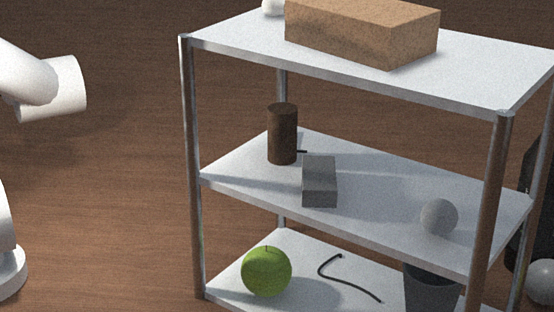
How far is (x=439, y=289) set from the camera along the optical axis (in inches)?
35.22

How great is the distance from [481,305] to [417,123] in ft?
2.117

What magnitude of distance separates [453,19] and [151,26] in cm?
98.1

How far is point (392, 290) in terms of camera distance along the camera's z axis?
1.024m

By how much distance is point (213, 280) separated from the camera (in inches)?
41.04

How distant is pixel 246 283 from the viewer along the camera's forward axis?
988mm

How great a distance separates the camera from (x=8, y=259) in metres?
1.049

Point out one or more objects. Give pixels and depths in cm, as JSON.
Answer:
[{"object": "box", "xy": [362, 26], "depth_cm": 74.1}, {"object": "bulb", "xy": [273, 5], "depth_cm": 89.8}, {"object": "ball", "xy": [439, 216], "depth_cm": 78.4}]

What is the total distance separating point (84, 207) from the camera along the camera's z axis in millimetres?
1246

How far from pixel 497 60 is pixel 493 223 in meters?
0.191

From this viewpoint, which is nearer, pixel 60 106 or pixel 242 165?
pixel 242 165

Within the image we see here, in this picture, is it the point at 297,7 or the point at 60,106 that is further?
the point at 60,106

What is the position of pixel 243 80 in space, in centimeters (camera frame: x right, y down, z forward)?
(-8.6, -19.2, 179.3)

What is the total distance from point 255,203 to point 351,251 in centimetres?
30.1

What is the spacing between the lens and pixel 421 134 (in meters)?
1.521

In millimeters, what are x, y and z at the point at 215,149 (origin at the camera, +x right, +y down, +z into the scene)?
(-128, -13, 1449)

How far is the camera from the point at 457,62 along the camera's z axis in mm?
767
